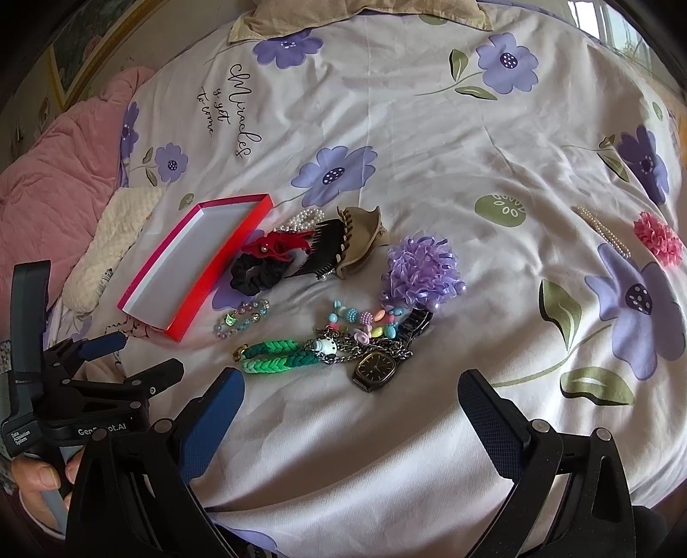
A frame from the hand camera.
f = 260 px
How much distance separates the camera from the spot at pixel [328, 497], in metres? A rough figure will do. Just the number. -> 0.13
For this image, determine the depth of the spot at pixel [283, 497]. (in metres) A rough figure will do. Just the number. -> 0.14
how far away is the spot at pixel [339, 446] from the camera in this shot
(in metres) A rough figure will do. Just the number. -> 0.16
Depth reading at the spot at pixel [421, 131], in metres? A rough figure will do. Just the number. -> 0.43
